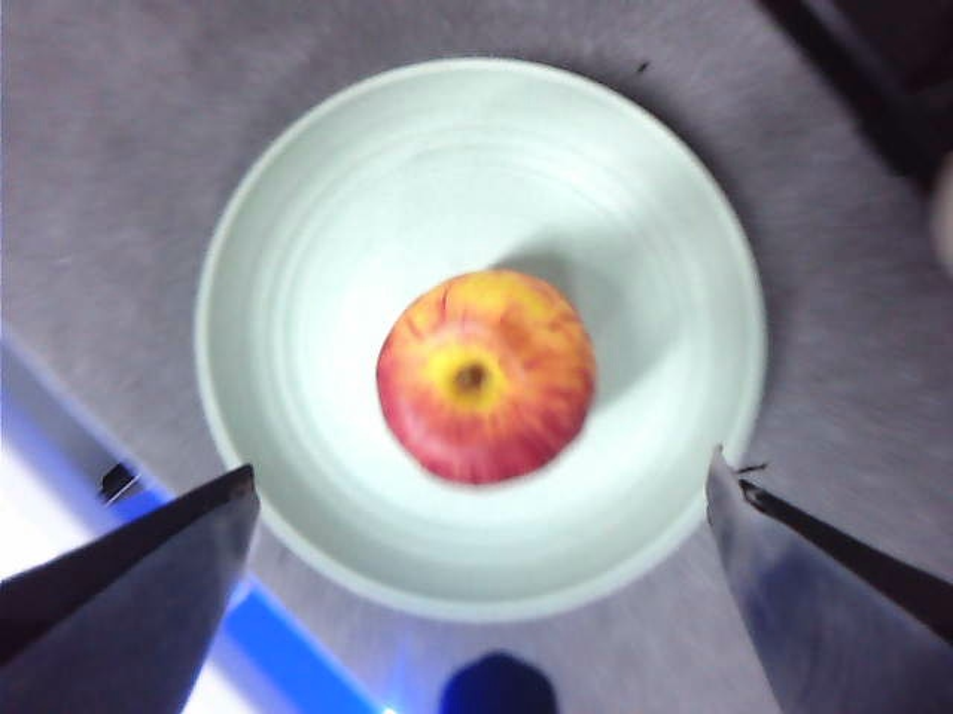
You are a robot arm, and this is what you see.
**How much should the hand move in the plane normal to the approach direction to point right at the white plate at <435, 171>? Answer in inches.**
0.7 to the left, then 1.8 up

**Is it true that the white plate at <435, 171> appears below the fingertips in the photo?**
no

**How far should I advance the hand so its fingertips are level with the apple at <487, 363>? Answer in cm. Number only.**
6.6

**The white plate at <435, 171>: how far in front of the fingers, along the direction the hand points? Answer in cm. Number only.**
14.0

